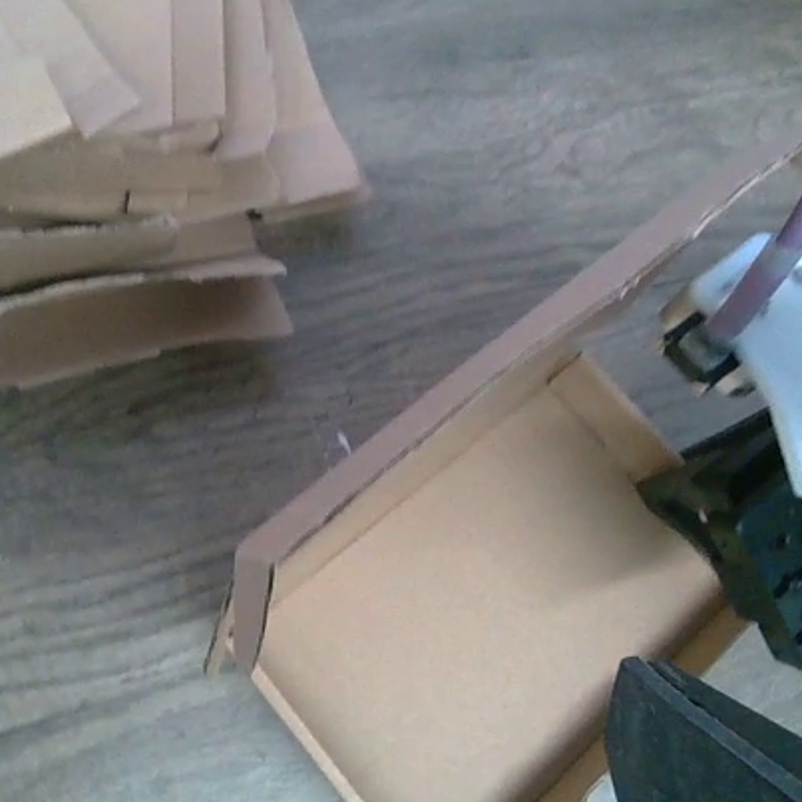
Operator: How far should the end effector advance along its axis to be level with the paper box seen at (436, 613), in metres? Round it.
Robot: 0.20 metres
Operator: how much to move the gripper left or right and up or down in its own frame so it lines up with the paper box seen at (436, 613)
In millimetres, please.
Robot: Right 63 millimetres and down 142 millimetres
